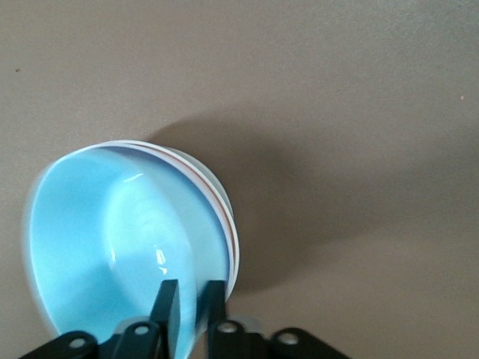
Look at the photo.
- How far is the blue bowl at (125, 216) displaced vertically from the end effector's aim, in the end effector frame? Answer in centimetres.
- In the gripper's frame, the blue bowl sits relative to its pointing line, up or down, at 2.6 cm up.
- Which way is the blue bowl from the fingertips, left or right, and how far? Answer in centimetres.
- To line the gripper up with the blue bowl, it needs to move 4.2 cm left.
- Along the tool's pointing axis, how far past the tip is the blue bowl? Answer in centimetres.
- Along the tool axis, the blue bowl sits beyond the tool tip by 5.2 cm.
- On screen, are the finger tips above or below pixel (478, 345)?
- The finger tips appear above pixel (478, 345) in the photo.
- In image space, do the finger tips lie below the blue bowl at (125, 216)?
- Yes.
